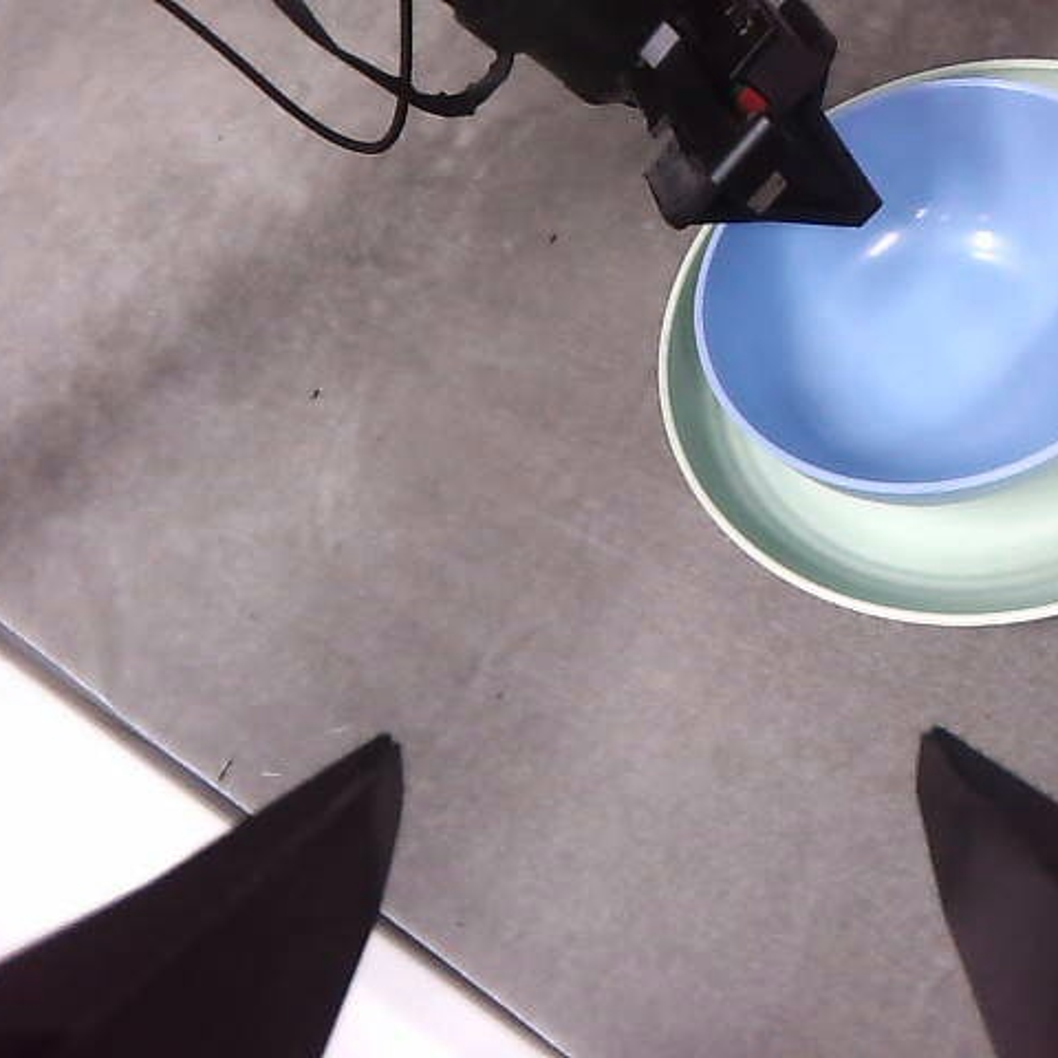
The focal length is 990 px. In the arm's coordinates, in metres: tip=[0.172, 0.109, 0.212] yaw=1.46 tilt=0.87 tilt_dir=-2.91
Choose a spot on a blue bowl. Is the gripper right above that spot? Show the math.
Blue bowl: at (929, 351)
Spot straight below the gripper: (903, 893)
Error right in the image ~ 0.027 m
Error up in the image ~ 0.175 m
Image right, in the arm's axes = (cos(yaw), sin(yaw)) = (cos(1.46), sin(1.46)) = (0.111, 0.994)
Image up, in the arm's axes = (-sin(yaw), cos(yaw)) = (-0.994, 0.111)
Move = error right * image right + error up * image up = 0.027 * (0.111, 0.994) + 0.175 * (-0.994, 0.111) = (-0.171, 0.046) m
New position = tip + move = (0.172, 0.109) + (-0.171, 0.046) = (0.001, 0.155) m
Distance to move = sqrt((-0.171)**2 + 0.046**2) = 0.177 m
Lined up (within 0.02 m)? 0.177 >= 0.02, so no
